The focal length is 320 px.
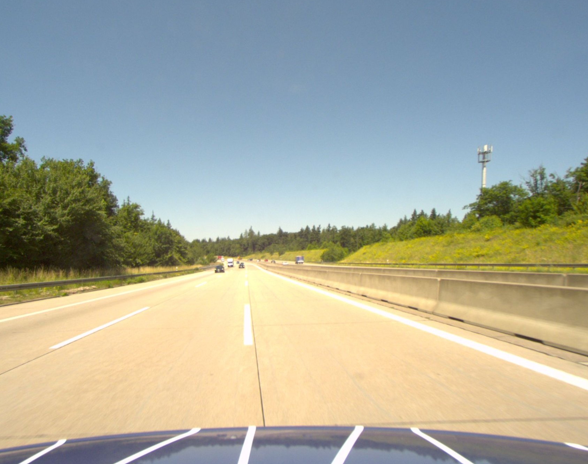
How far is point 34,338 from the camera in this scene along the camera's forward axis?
6661 millimetres

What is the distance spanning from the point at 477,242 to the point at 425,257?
8042mm

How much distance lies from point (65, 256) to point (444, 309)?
2785 centimetres

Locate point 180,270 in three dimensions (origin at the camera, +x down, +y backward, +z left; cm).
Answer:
(675, -5222, 1983)

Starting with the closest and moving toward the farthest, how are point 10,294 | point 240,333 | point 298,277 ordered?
point 240,333
point 10,294
point 298,277

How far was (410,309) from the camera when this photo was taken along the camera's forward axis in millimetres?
10228

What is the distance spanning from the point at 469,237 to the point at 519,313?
176 feet

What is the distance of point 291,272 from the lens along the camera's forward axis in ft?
121

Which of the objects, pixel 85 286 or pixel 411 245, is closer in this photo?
pixel 85 286

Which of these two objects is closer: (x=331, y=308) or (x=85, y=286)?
(x=331, y=308)

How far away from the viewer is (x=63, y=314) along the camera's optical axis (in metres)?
10.3

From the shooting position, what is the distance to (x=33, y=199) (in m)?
21.8

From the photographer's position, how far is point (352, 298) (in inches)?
554

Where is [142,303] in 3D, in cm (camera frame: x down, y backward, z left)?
(324, -1325, 688)

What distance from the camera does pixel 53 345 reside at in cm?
607

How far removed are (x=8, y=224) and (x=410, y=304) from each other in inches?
917

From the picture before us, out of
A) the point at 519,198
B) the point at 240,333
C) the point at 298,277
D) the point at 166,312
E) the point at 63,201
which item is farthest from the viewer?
the point at 519,198

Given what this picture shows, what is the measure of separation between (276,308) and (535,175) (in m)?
75.3

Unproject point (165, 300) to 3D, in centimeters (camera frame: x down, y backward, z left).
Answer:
(333, -1444, 631)

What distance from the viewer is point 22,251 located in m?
18.9

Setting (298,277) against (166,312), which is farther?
(298,277)

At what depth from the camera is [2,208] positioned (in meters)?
18.2

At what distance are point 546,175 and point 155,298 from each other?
247 feet
